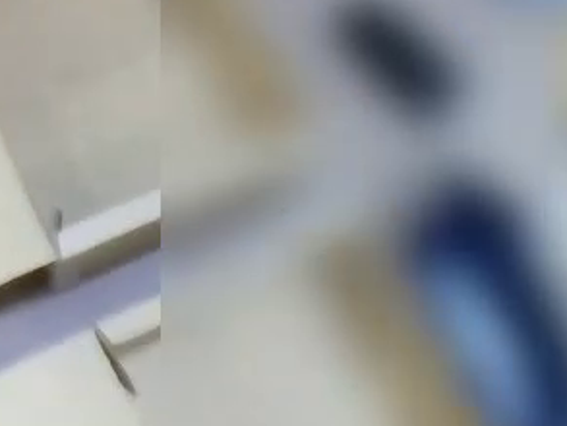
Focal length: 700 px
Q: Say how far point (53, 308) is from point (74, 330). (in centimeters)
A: 2.0
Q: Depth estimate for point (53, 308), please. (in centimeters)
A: 44.5
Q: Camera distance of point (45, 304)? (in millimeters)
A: 444
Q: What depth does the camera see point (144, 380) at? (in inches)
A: 15.1
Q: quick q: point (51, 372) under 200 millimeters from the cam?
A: No
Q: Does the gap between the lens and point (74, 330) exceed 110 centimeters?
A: No
